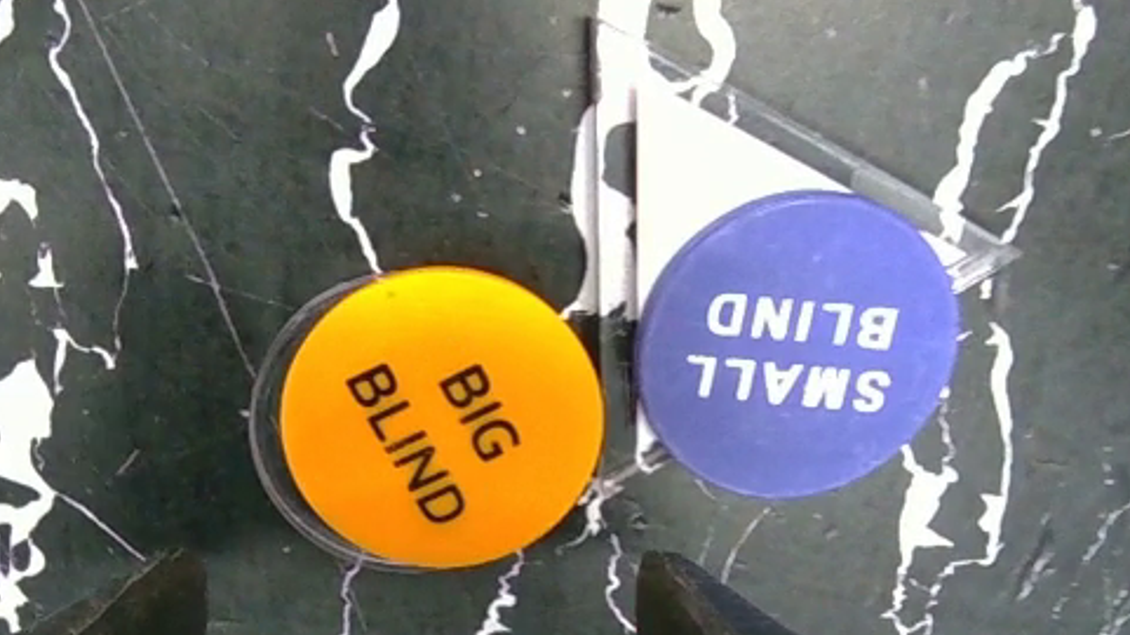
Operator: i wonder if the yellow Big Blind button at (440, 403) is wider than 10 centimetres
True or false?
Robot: false
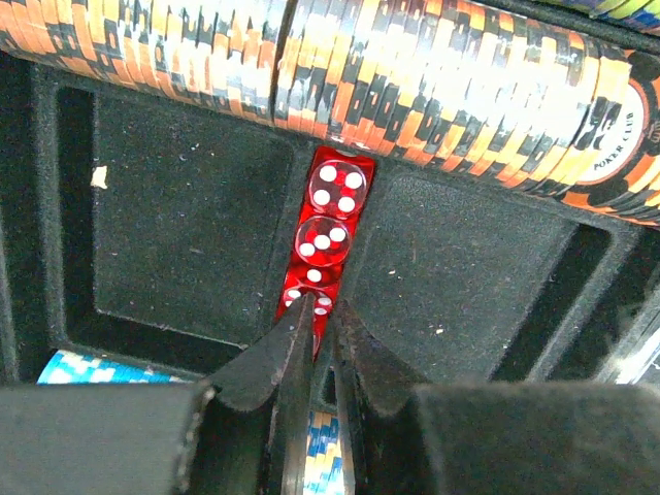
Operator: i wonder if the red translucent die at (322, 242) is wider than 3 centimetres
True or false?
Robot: false
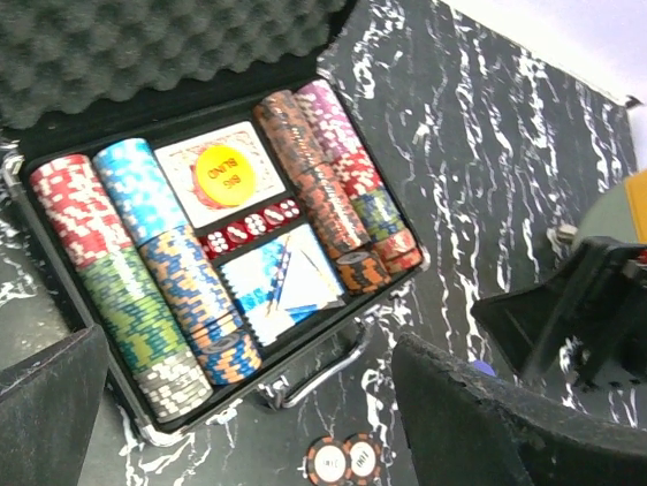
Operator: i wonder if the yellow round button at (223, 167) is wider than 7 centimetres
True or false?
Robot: false
